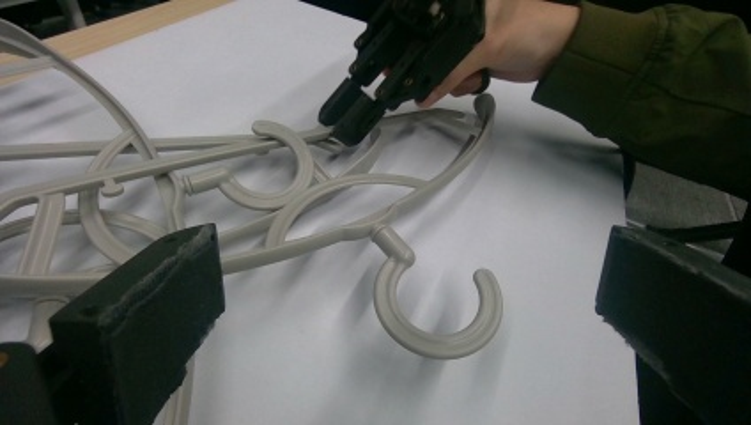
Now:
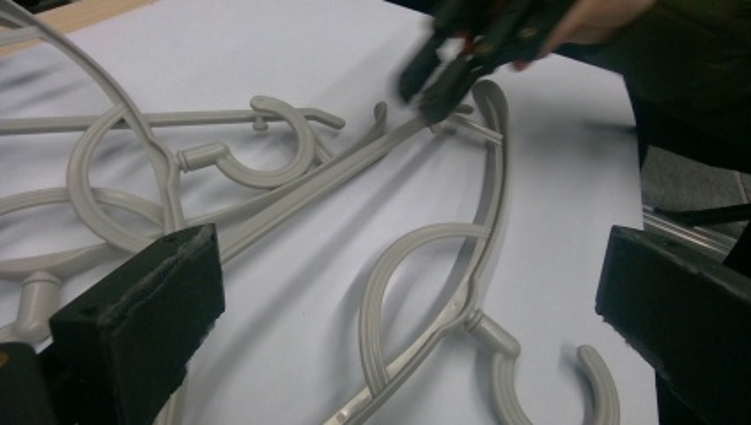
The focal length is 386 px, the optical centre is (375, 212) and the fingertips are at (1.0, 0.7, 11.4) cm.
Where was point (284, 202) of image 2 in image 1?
[285, 221]
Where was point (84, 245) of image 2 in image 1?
[93, 265]
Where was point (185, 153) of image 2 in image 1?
[189, 177]
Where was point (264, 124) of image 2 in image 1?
[265, 149]
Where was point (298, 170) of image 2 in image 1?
[297, 192]
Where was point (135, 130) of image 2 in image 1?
[142, 154]
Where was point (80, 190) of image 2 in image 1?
[90, 212]
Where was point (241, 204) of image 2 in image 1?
[244, 225]
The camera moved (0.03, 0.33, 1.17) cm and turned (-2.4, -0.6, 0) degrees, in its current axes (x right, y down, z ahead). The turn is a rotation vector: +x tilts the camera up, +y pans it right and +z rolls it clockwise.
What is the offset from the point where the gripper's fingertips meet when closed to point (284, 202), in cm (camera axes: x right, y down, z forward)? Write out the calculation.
Same point in image 1: (285, 221)
Lens distortion: small
With the camera's turn undone = (285, 221) rotated by (2.4, 0.6, 0) degrees = (289, 205)
Shift in x = 289 - 284 = 5 px, too small to triangulate
Depth by eye ≈ 23.7 cm
Right of the camera = (x - centre x) · depth / focal length = (284 - 375) · 23.7 / 386 = -5.6 cm
Down from the camera = (y - centre y) · depth / focal length = (202 - 212) · 23.7 / 386 = -0.6 cm
From the fingertips = (right, down, depth) - fingertips = (-5.6, -0.6, 23.7) - (1.0, 0.7, 11.4) = (-6.6, -1.3, 12.3) cm
Between the fingers? no
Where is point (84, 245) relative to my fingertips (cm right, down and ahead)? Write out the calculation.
Same point in image 1: (93, 265)
Lens distortion: small
With the camera's turn undone = (93, 265) rotated by (2.4, 0.6, 0) degrees = (100, 248)
Shift in x = 100 - 84 = 16 px
Pixels from centre = 100 - 375 = -275 px
Depth = (focal length · move right - pixels from centre · move ahead) / shift = (386 · 0.03 - (-275) · 1.17) / 16 = (11.58 - (-321.75)) / 16 = 333.33 / 16 = 20.8 cm
Right of the camera ≈ -15.9 cm
Down from the camera ≈ 1.8 cm
From the fingertips = (right, down, depth) - fingertips = (-15.9, 1.8, 20.8) - (1.0, 0.7, 11.4) = (-16.9, 1.1, 9.4) cm
Between the fingers? no
